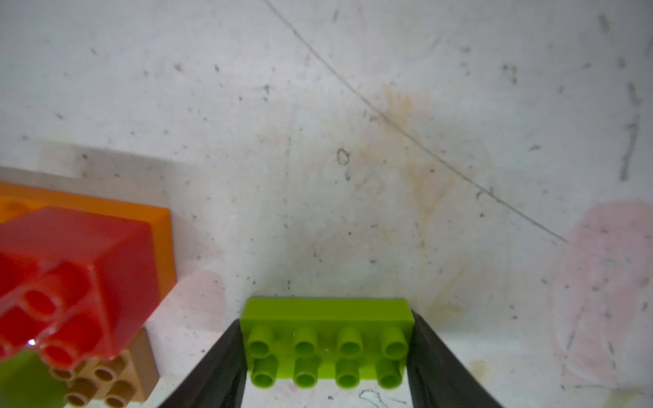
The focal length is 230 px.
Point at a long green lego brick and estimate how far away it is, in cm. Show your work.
Location: (309, 339)
Edges: (326, 378), (327, 298)
Size in pixels = √((327 − 326)² + (378 − 298)²) = 80 px
True size ≈ 3.0 cm
Depth = focal length × true size / size in pixels = 230 × 3.0 / 80 = 8.6 cm
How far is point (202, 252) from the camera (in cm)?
8.5
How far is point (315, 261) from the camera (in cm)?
8.6
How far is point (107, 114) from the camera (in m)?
0.069
